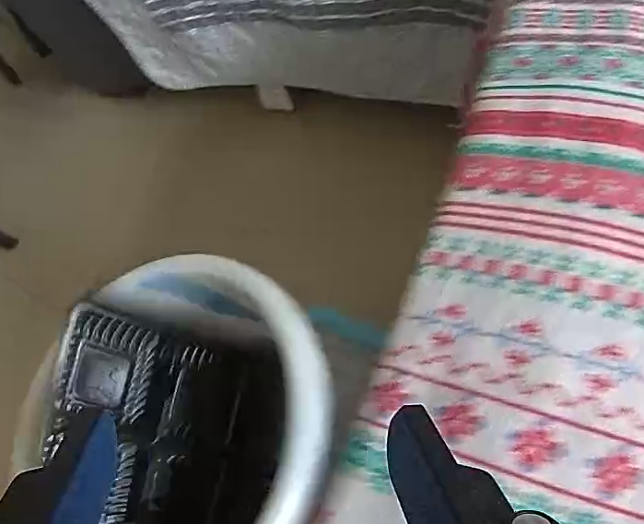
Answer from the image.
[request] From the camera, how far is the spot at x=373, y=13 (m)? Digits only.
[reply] 0.495
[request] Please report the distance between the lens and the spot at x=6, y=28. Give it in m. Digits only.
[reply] 1.503
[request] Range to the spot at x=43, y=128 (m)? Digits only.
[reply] 1.056
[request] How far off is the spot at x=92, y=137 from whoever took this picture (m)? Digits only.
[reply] 0.947
